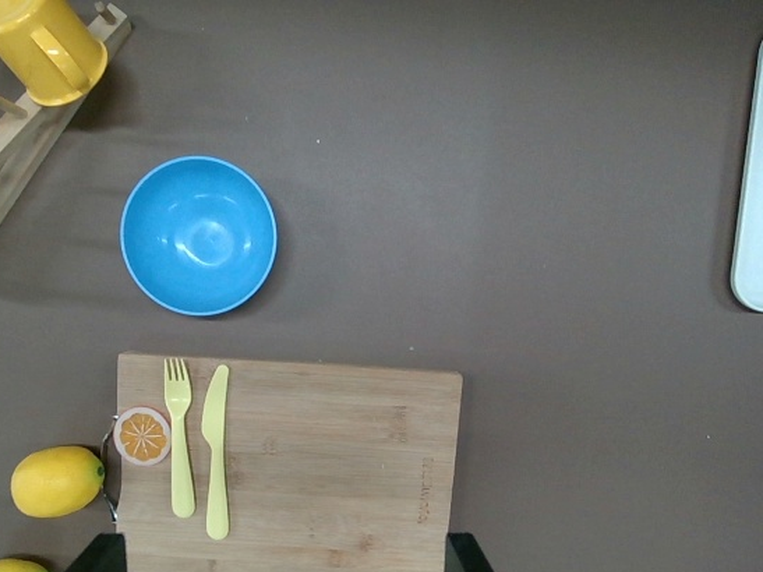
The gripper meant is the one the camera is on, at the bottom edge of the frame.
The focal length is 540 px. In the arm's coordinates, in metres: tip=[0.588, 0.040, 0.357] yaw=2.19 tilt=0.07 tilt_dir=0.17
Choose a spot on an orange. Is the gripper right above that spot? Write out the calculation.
Orange: pixel (141, 433)
Where the gripper would land: (322, 347)
Offset right in the image ≈ -0.176 m
Offset up in the image ≈ -0.077 m
Image right, in the arm's axes = (cos(yaw), sin(yaw)) = (cos(2.19), sin(2.19)) = (-0.580, 0.814)
Image up, in the arm's axes = (-sin(yaw), cos(yaw)) = (-0.814, -0.580)
Move = offset right × image right + offset up × image up = -0.176 × (-0.580, 0.814) + (-0.077) × (-0.814, -0.580) = (0.165, -0.099) m
New position = tip + move = (0.588, 0.040) + (0.165, -0.099) = (0.753, -0.059) m
Length of the move = √(0.165² + (-0.099)²) = 0.192 m
Lined up (within 0.02 m)? 0.192 ≥ 0.02, so no
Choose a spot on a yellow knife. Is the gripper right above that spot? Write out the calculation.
Yellow knife: pixel (215, 398)
Where the gripper would land: (322, 347)
Offset right in the image ≈ -0.103 m
Offset up in the image ≈ -0.045 m
Image right, in the arm's axes = (cos(yaw), sin(yaw)) = (cos(2.19), sin(2.19)) = (-0.580, 0.814)
Image up, in the arm's axes = (-sin(yaw), cos(yaw)) = (-0.814, -0.580)
Move = offset right × image right + offset up × image up = -0.103 × (-0.580, 0.814) + (-0.045) × (-0.814, -0.580) = (0.096, -0.058) m
New position = tip + move = (0.588, 0.040) + (0.096, -0.058) = (0.684, -0.018) m
Length of the move = √(0.096² + (-0.058)²) = 0.112 m
Lined up (within 0.02 m)? 0.112 ≥ 0.02, so no
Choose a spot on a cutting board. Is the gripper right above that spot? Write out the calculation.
Cutting board: pixel (342, 449)
Where the gripper would land: (322, 347)
Offset right in the image ≈ 0.019 m
Offset up in the image ≈ -0.098 m
Image right, in the arm's axes = (cos(yaw), sin(yaw)) = (cos(2.19), sin(2.19)) = (-0.580, 0.814)
Image up, in the arm's axes = (-sin(yaw), cos(yaw)) = (-0.814, -0.580)
Move = offset right × image right + offset up × image up = 0.019 × (-0.580, 0.814) + (-0.098) × (-0.814, -0.580) = (0.069, 0.072) m
New position = tip + move = (0.588, 0.040) + (0.069, 0.072) = (0.657, 0.112) m
Length of the move = √(0.069² + 0.072²) = 0.100 m
Lined up (within 0.02 m)? 0.100 ≥ 0.02, so no
